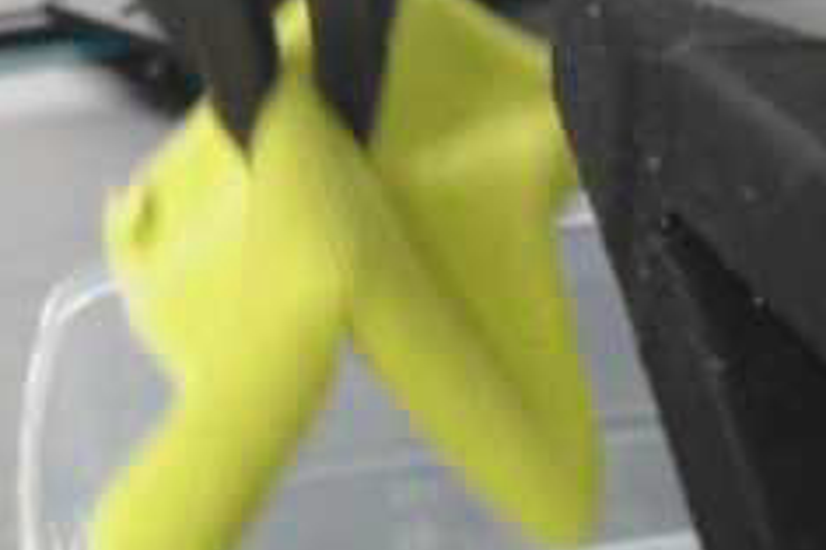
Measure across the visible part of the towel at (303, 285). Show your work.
Actual size ≈ 6.8 cm
Edges: (123, 300), (563, 265)
Size in the image = √((563 - 123)² + (300 - 265)²) = 441 px
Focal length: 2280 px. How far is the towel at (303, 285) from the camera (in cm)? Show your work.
Depth = focal length · actual size / size in the image = 2280 · 6.8 / 441 = 35.2 cm
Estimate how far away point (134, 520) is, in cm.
32.5
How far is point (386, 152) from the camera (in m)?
0.356
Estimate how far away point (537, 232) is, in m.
0.354
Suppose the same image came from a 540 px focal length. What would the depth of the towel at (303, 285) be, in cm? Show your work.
Depth = focal length · actual size / size in the image = 540 · 6.8 / 441 = 8.3 cm
